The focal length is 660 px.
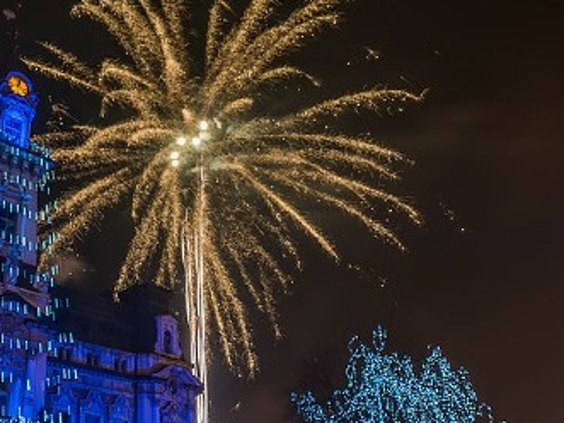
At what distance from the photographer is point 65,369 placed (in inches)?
1483

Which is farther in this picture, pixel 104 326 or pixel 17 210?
pixel 104 326

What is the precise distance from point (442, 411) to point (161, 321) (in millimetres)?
19860

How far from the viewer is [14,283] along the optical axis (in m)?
31.5

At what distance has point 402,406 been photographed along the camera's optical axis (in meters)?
33.7

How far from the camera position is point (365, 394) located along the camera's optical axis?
3457 centimetres

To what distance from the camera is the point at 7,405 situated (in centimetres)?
2937

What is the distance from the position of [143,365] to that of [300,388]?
10.9 metres

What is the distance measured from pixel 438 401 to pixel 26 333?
20.5 metres

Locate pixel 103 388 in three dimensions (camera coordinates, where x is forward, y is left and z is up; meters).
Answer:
(39.48, 11.26, -11.12)

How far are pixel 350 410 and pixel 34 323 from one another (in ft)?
55.0

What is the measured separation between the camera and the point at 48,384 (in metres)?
35.8

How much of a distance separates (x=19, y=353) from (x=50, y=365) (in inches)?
260

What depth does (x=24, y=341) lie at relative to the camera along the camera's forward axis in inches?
1215

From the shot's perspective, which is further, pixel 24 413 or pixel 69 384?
pixel 69 384

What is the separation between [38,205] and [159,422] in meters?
16.0

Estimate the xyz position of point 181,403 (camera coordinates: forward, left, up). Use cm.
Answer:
(4309, 687, -1287)

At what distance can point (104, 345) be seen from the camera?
4114cm

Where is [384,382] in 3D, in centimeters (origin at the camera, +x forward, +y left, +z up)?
(3426, -471, -859)

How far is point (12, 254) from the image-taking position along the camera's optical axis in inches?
1282
